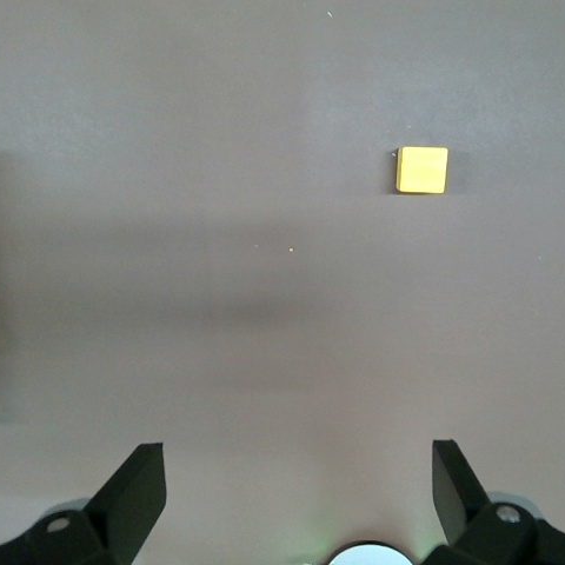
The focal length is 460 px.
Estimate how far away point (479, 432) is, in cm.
64.2
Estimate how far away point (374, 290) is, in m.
0.595
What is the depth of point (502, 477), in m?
0.660
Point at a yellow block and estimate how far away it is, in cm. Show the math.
Location: (421, 165)
Edges: (398, 170), (445, 170)
Span in the image = 445 - 398 = 47 px
Actual span ~ 5.3 cm
Depth = focal length * actual span / span in the image = 460 * 5.3 / 47 = 51.9 cm
